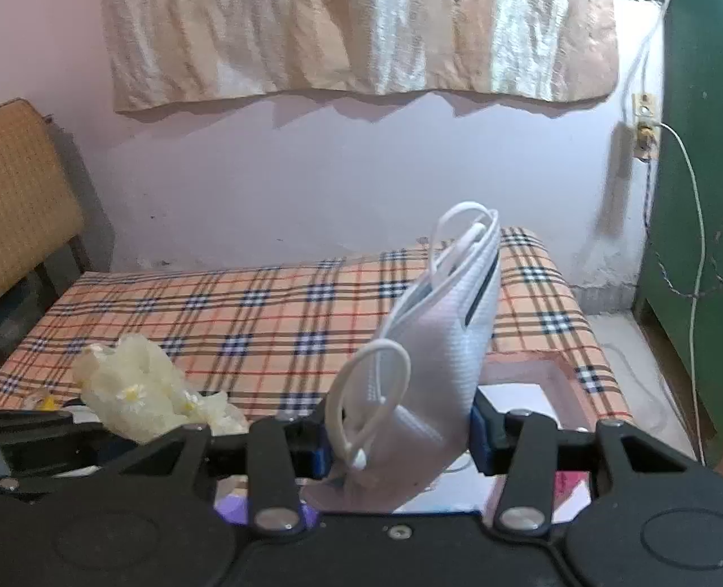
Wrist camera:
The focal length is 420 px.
[INFO] the folded white face mask near 443,347-to-spot at 196,312 depth gap: 48.2 cm
[INFO] the wall socket near 644,127 depth (from camera): 74.6 cm
[INFO] the spot at 382,449 distance to camera: 11.0 cm
[INFO] more remote of the spot at 569,29 and the spot at 225,37: the spot at 225,37
[INFO] the spot at 629,346 camera range: 99.1 cm
